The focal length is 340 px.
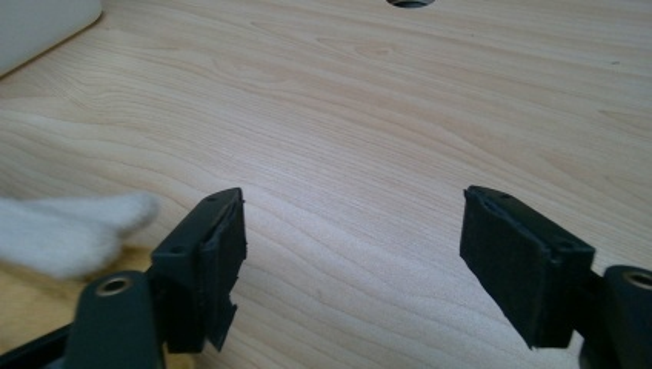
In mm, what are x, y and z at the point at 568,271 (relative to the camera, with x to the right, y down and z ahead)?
(48, 17, 66)

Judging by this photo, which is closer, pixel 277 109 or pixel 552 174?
pixel 552 174

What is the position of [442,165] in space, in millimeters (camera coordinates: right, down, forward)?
(72, -12, 207)

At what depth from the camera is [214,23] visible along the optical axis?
33.2 cm

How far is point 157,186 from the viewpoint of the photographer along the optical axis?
8.43 inches

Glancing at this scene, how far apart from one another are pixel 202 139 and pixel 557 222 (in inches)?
8.92

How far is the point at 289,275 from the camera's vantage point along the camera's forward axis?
0.172m

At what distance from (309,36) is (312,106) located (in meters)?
0.095

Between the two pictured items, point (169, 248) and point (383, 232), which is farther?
point (383, 232)

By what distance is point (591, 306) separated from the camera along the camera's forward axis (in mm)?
65

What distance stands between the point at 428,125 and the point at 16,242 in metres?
0.236

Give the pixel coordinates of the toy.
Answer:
[68,226]

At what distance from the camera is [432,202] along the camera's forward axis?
0.629ft

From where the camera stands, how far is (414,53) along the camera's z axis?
27.5 centimetres

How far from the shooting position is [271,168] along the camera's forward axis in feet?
0.706

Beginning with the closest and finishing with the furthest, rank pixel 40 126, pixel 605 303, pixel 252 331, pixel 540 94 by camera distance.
1. pixel 605 303
2. pixel 252 331
3. pixel 540 94
4. pixel 40 126

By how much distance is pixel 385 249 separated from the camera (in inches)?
6.94

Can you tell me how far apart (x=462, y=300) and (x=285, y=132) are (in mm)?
150
